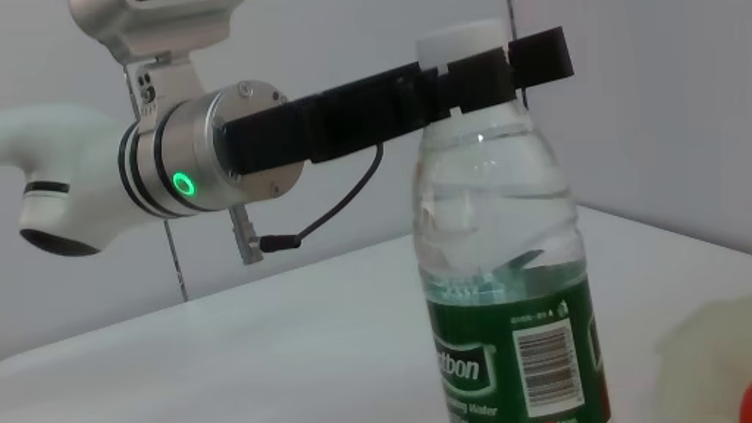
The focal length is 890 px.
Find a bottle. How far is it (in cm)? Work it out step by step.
Pixel: (498, 241)
Edges: (432, 325), (589, 294)
Size in pixels = √((589 − 432)² + (325 − 294)²) = 160 px
Actual size ≈ 6.2 cm
Depth = focal length × actual size / size in pixels = 890 × 6.2 / 160 = 34.5 cm
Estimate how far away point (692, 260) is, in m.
0.708
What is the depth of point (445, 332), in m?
0.356
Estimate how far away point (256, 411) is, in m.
0.617
